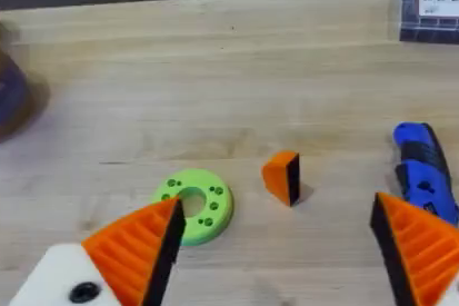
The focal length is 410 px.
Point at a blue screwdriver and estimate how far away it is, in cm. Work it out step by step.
Position in the image: (423, 181)
Edges: (398, 182), (447, 168)
Span in the image = √((447 - 398)² + (182 - 168)²) = 51 px
Physical span ≈ 5.2 cm
Distance from the camera = focal length × physical span / span in the image = 410 × 5.2 / 51 = 41.8 cm
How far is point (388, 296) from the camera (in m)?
0.40
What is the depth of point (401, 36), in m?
0.57
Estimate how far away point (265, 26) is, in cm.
61.5
